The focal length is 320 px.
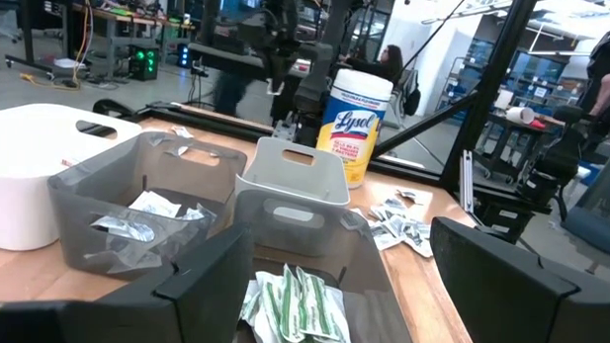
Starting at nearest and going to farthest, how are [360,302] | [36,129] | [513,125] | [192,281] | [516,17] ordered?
[192,281] → [360,302] → [36,129] → [516,17] → [513,125]

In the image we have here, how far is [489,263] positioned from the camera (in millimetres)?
75

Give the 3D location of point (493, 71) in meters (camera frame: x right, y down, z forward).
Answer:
(0.413, -0.218, 0.688)

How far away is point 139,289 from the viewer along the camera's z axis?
0.063m

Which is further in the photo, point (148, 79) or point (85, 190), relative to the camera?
point (148, 79)

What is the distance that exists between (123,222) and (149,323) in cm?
25.3

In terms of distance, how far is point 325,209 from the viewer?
0.349m

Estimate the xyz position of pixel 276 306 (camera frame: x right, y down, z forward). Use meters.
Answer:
(-0.024, 0.115, 0.271)

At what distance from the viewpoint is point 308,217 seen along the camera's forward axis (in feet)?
1.179

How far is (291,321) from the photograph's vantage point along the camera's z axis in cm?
25.9

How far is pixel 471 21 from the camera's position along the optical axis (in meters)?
3.906

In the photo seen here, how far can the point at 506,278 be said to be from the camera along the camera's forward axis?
2.73 inches

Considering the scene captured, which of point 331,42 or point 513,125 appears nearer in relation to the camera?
point 331,42

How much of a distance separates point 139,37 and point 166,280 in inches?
196.80

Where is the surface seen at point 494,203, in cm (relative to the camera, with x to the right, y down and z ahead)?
(46.2, 7.7, 76.6)

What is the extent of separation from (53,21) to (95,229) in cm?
468.8

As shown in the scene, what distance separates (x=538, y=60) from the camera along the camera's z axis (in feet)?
14.101

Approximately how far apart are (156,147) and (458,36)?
446.9 centimetres

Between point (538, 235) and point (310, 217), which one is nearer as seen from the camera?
point (310, 217)

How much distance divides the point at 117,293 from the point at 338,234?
30.8 cm

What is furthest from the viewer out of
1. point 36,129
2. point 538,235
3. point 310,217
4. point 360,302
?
point 538,235

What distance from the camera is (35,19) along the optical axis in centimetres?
361.9

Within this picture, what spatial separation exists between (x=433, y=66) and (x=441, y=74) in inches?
5.91
